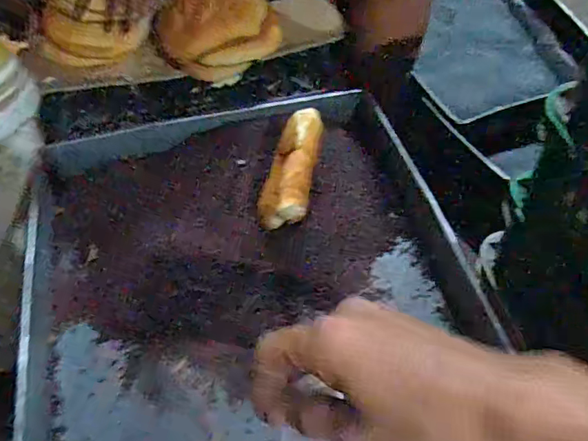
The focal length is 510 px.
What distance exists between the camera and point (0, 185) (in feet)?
1.894

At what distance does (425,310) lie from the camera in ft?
1.854

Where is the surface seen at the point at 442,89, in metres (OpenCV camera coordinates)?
(0.327, -0.288, 1.123)

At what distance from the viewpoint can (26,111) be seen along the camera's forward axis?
0.599 meters

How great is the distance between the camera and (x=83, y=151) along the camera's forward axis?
643 mm

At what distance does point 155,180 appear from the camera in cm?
66.7

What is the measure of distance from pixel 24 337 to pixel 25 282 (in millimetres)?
61

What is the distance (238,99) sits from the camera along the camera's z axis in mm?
741

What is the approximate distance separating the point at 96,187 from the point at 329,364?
49.2cm

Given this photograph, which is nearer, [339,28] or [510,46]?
[339,28]

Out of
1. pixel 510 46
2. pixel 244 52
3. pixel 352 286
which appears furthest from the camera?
pixel 510 46

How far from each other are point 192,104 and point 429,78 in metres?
0.615

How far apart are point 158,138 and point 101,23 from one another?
0.544 feet

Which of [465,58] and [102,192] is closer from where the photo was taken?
[102,192]

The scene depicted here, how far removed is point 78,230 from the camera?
1.966 feet

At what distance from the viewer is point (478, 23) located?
3.426ft

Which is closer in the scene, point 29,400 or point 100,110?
point 29,400

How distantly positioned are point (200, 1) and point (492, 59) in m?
0.648

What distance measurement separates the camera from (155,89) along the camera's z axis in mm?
703

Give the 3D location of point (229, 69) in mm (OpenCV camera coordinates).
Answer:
(-94, -217, 736)

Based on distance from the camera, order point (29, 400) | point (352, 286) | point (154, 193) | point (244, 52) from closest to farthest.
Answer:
point (29, 400) < point (352, 286) < point (154, 193) < point (244, 52)

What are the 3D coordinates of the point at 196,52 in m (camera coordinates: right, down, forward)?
(-0.138, -0.238, 0.720)

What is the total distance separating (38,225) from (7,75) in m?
0.180
